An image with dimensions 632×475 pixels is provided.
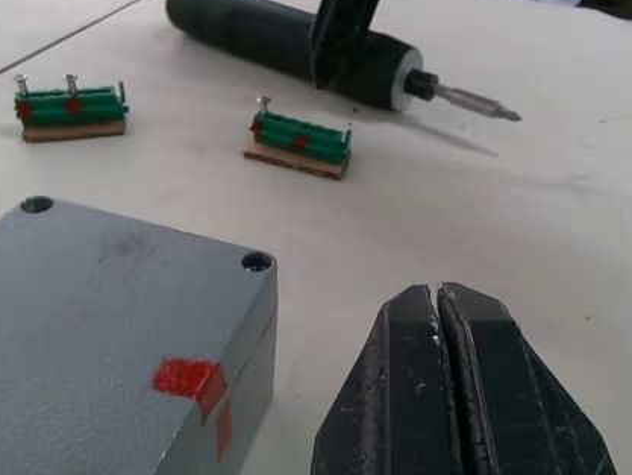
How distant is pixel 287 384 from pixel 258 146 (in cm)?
14.0

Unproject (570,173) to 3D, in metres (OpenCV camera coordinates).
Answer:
(0.137, -0.034, 0.310)

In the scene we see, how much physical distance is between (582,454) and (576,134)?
32.5cm

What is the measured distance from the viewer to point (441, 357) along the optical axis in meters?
0.072

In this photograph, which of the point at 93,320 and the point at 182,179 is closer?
the point at 93,320

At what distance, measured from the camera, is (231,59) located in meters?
0.379

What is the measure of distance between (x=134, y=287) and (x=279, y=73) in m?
0.249

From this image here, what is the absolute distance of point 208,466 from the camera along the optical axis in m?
0.139

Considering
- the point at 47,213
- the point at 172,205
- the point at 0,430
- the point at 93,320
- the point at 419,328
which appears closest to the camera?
the point at 419,328

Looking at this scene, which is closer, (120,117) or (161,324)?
(161,324)

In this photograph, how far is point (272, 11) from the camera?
0.355m

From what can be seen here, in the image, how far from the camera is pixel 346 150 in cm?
28.7

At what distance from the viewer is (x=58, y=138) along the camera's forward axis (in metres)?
0.292

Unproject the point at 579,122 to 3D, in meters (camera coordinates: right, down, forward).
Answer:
(0.164, -0.072, 0.359)

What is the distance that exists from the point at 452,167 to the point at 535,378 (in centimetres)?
24.7

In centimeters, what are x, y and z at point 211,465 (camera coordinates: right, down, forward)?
(-2.4, 5.3, 14.2)

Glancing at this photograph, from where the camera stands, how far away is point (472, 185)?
292mm

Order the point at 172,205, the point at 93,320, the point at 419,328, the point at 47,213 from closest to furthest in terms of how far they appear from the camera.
the point at 419,328, the point at 93,320, the point at 47,213, the point at 172,205

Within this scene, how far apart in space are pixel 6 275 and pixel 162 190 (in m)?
0.126

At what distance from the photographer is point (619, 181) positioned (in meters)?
0.309

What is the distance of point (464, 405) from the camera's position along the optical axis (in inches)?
2.60

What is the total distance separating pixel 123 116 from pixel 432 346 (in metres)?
0.265

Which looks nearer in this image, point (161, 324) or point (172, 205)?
point (161, 324)
